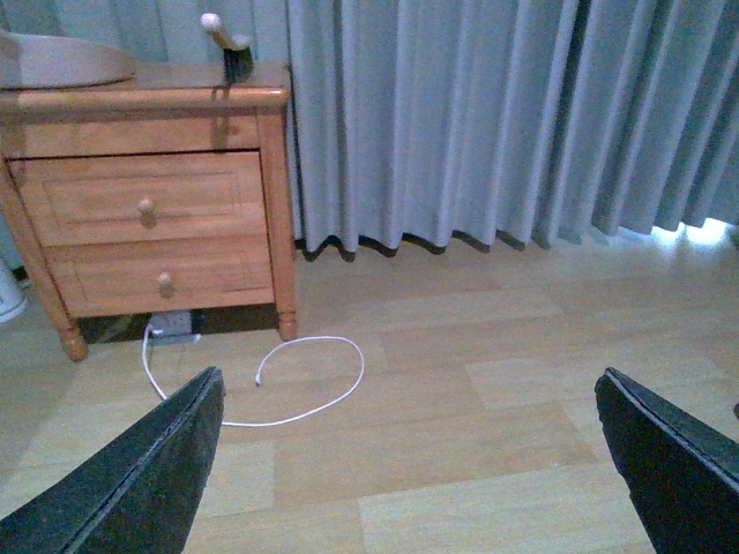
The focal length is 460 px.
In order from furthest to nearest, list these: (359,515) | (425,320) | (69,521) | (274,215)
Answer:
(425,320), (274,215), (359,515), (69,521)

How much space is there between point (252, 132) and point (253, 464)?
53.9 cm

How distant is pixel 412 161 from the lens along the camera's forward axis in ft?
3.724

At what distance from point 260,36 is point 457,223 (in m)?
0.667

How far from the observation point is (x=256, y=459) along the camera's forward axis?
2.407 feet

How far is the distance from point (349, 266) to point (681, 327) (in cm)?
80.2

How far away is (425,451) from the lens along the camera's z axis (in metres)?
0.753

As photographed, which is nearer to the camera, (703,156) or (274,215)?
(274,215)

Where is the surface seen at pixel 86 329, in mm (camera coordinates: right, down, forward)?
(-632, 106, 1016)

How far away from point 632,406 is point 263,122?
756 mm

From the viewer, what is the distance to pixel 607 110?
3.524ft

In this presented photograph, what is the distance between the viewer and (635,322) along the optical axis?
3.422 ft

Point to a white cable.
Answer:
(361, 373)

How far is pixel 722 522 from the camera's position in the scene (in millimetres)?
69

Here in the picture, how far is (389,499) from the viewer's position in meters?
0.680

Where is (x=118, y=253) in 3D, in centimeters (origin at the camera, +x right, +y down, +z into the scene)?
(-46.1, -5.3, 83.8)

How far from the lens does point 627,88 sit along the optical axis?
3.500ft

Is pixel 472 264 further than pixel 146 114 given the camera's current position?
Yes
